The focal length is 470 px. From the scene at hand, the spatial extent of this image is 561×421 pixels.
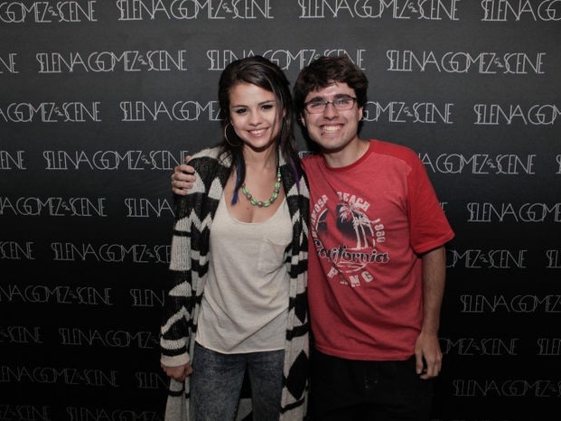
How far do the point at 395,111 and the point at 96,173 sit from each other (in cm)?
136

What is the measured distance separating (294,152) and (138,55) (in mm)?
864

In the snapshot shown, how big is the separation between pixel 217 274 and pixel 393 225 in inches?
24.0

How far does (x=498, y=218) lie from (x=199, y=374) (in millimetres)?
1419

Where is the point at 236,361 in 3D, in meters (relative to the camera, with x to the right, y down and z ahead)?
(-0.15, 0.53, 1.62)

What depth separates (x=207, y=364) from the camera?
1618 millimetres

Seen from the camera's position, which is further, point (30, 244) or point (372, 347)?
point (30, 244)

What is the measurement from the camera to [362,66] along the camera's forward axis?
197 centimetres

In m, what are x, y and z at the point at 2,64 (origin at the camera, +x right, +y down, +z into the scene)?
(-1.23, -0.64, 2.06)

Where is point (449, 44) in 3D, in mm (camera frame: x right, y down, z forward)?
(700, -687, 1937)

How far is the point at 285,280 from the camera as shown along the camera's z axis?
1626mm

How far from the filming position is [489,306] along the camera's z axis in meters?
2.12

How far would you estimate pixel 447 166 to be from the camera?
2033 millimetres

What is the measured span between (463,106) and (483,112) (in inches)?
3.5

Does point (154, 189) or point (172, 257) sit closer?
point (172, 257)

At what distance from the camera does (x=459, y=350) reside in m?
2.16

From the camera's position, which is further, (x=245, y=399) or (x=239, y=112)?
(x=245, y=399)

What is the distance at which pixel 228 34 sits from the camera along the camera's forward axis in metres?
1.98

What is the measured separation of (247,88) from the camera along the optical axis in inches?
59.4

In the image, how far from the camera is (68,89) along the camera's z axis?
6.78 feet

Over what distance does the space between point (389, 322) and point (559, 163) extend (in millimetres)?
1083
